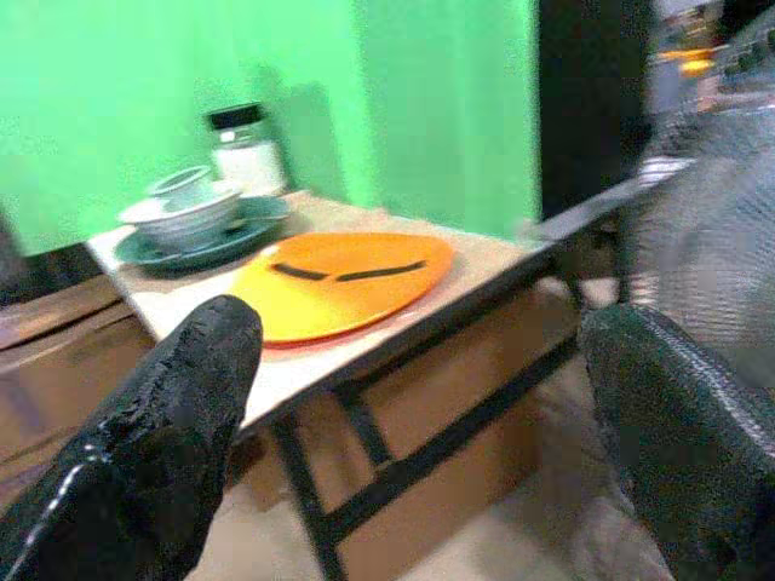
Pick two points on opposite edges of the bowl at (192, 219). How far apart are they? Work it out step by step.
Physical size ≈ 11.5 cm
Edges: (140, 231), (237, 210)
Apparent size = √((237 - 140)² + (231 - 210)²) = 99 px
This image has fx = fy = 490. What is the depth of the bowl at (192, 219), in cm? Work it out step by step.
Distance from the camera = focal length · physical size / apparent size = 490 · 11.5 / 99 = 56.9 cm
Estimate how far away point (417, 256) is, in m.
0.486
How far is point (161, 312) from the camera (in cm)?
48.5
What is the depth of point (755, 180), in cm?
36.4
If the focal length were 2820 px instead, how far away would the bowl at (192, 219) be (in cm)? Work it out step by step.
Distance from the camera = focal length · physical size / apparent size = 2820 · 11.5 / 99 = 327.6 cm
